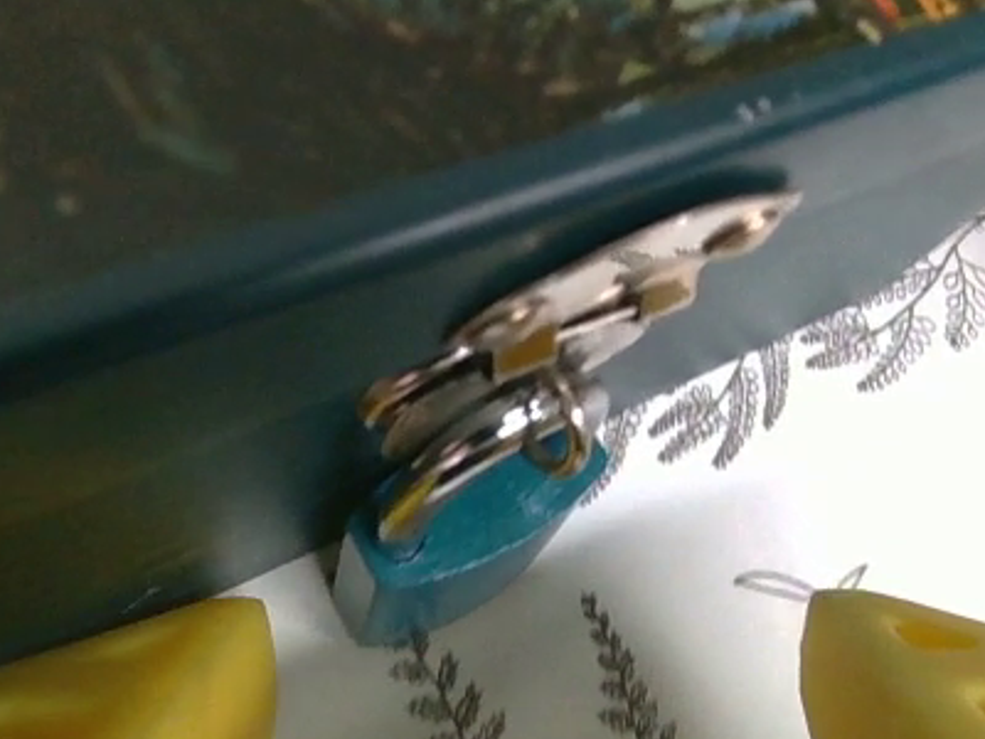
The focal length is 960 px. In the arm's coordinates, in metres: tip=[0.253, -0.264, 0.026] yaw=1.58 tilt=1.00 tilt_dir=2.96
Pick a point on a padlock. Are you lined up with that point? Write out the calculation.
Padlock: at (459, 543)
Going straight down, the gripper lands at: (509, 654)
Error right in the picture ≈ -0.010 m
Error up in the picture ≈ 0.006 m
Picture right, in the arm's axes = (cos(yaw), sin(yaw)) = (cos(1.58), sin(1.58)) = (-0.009, 1.000)
Picture up, in the arm's axes = (-sin(yaw), cos(yaw)) = (-1.000, -0.009)
Move = error right × picture right + error up × picture up = -0.010 × (-0.009, 1.000) + 0.006 × (-1.000, -0.009) = (-0.006, -0.010) m
Goal = tip + move = (0.253, -0.264) + (-0.006, -0.010) = (0.247, -0.274) m
Length of the move = √((-0.006)² + (-0.010)²) = 0.012 m
Lined up (within 0.02 m)? 0.012 < 0.02, so yes
